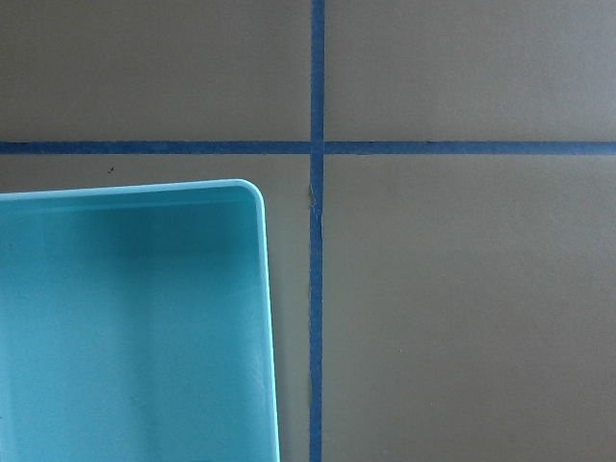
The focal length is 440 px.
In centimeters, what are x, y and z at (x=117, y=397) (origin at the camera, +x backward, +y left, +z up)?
(-35.7, 15.4, -13.5)

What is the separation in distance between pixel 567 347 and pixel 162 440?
1.109ft

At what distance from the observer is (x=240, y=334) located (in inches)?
14.01

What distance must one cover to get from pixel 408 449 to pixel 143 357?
8.97 inches

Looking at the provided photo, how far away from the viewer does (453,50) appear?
1.141 ft

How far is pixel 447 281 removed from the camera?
359mm

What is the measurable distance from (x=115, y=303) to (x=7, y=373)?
0.105 meters

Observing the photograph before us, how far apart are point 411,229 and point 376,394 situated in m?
0.137

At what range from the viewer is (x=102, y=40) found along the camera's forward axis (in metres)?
0.344

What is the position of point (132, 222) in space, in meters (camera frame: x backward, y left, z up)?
(-0.350, 0.139, 0.005)

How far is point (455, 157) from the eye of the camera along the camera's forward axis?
1.157 feet

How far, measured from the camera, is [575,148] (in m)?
0.354

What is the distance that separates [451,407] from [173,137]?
1.026ft

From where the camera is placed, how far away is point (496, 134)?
35.2 centimetres

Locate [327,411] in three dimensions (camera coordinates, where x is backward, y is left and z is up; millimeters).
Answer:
(-363, -15, -148)

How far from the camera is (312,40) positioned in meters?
0.346

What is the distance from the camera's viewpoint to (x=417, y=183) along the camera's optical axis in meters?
0.354

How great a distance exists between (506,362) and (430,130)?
198mm
